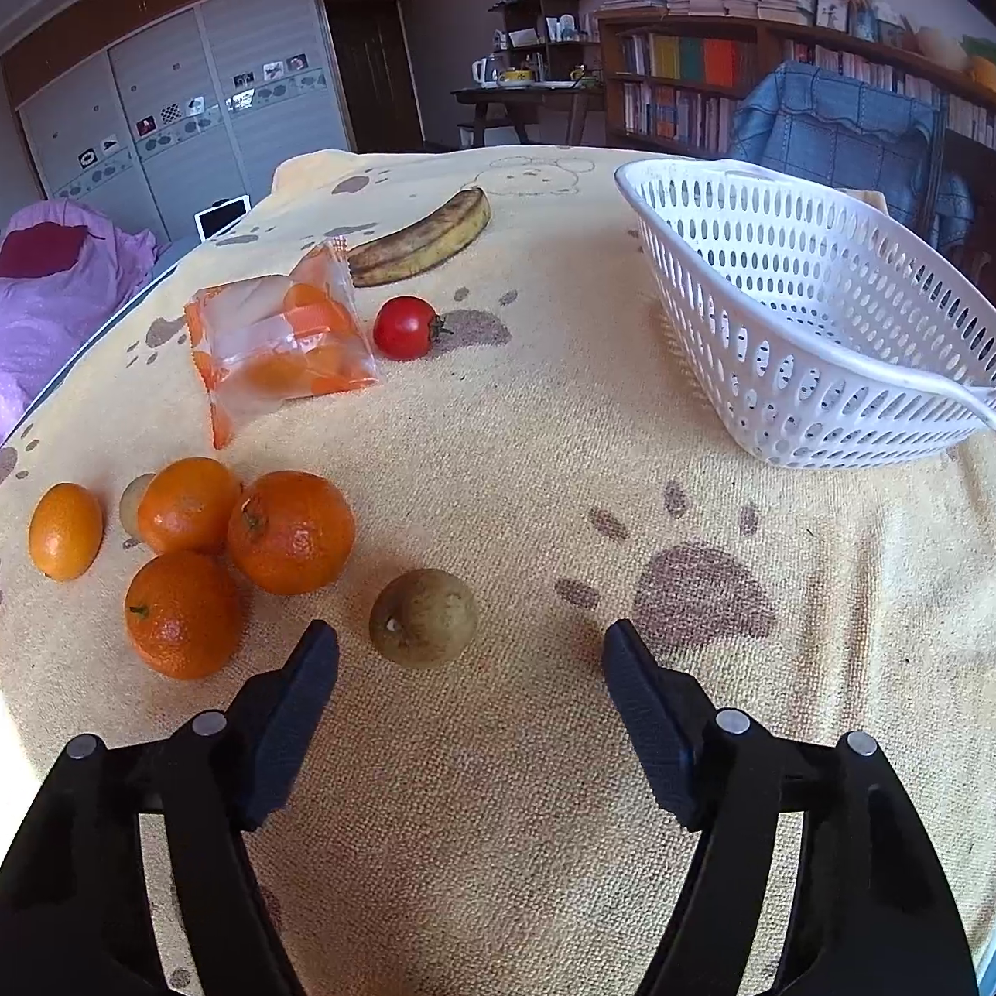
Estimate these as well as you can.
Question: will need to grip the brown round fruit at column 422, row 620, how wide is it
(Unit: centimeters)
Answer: 2.7 centimeters

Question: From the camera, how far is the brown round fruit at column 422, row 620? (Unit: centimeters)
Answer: 11.4 centimeters

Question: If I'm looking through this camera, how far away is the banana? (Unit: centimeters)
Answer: 24.0 centimeters

